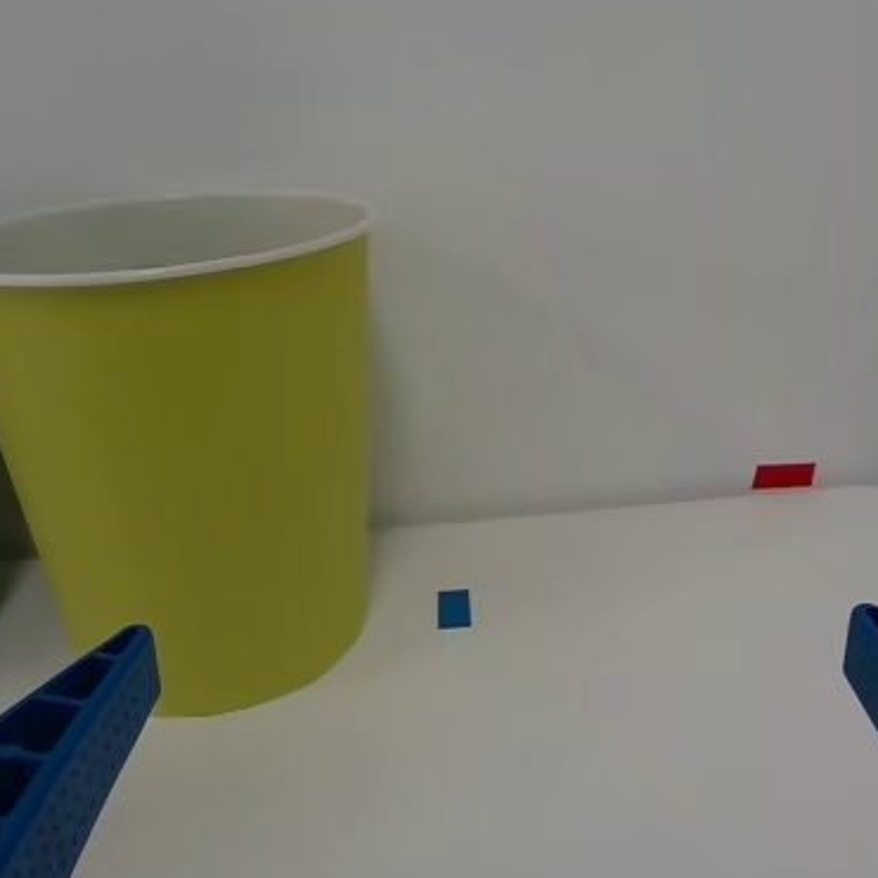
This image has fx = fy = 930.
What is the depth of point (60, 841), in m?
0.111
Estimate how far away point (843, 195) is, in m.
0.585
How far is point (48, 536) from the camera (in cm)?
43.2
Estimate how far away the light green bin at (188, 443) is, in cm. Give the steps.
Physical span ~ 17.0 cm
Opposite edges: (3, 455), (368, 455)
Apparent span = 368 - 3 = 365 px
Depth = focal length * physical span / apparent span = 930 * 17.0 / 365 = 43.3 cm
